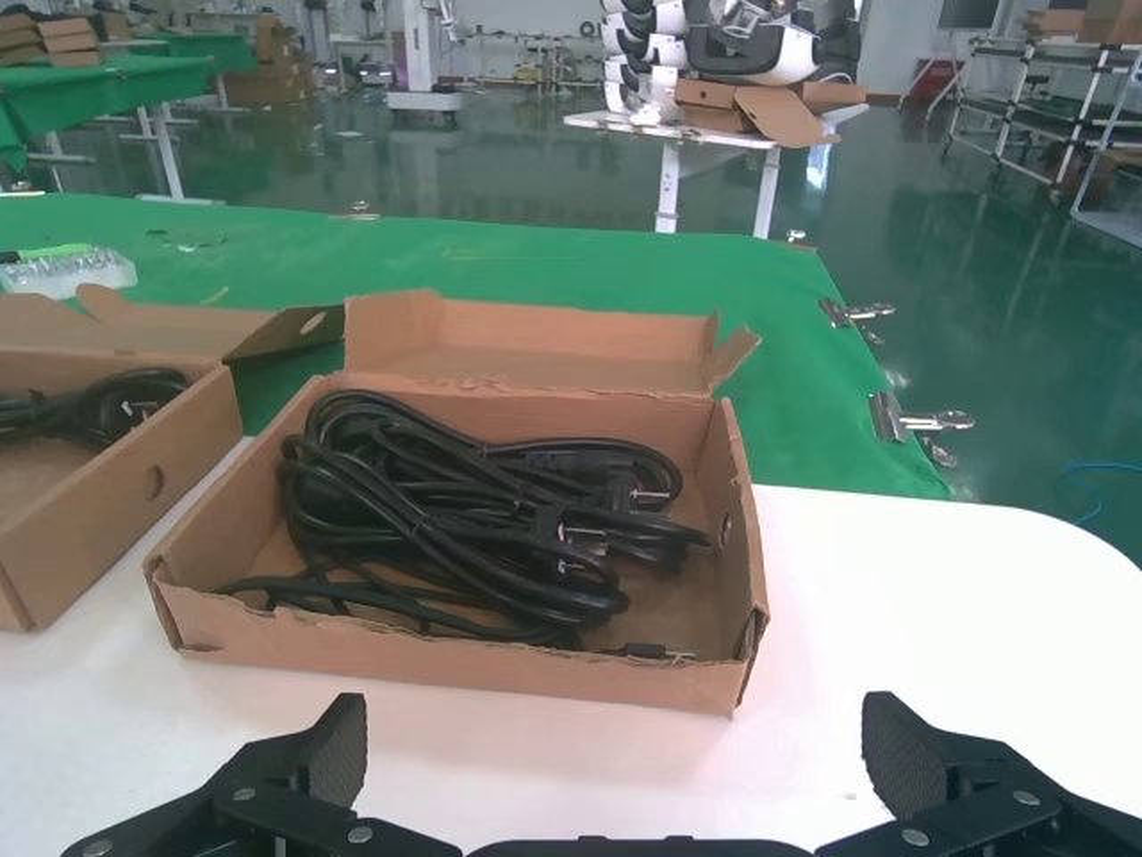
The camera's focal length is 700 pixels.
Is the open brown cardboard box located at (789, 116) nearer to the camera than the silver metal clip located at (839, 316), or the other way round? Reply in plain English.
It's the silver metal clip.
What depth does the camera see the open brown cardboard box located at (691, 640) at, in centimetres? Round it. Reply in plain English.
I'd say 32 centimetres.
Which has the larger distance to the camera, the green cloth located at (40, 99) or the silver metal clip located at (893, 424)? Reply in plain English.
The green cloth is further.
